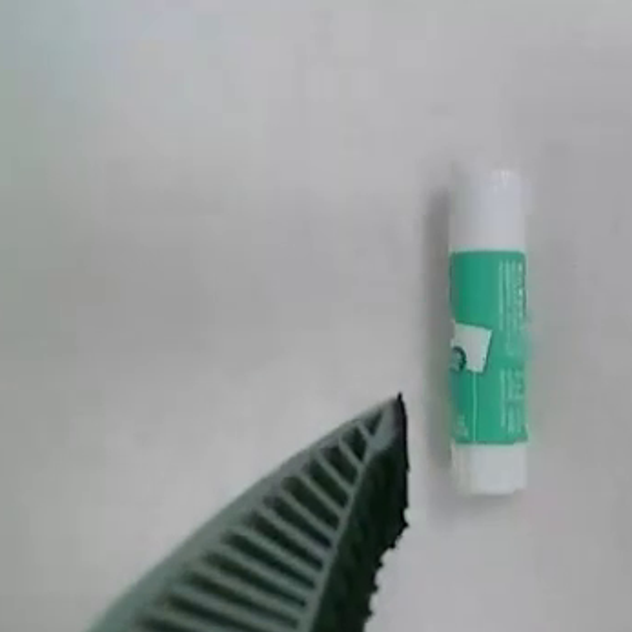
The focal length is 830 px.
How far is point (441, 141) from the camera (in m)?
0.226
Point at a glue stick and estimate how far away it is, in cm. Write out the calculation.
Position in the image: (490, 326)
Edge pixels: (451, 332), (524, 332)
Apparent size = 524 - 451 = 73 px
Real size ≈ 1.9 cm
Depth = focal length · real size / apparent size = 830 · 1.9 / 73 = 21.6 cm
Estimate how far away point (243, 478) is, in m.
0.232
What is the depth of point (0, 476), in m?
0.236
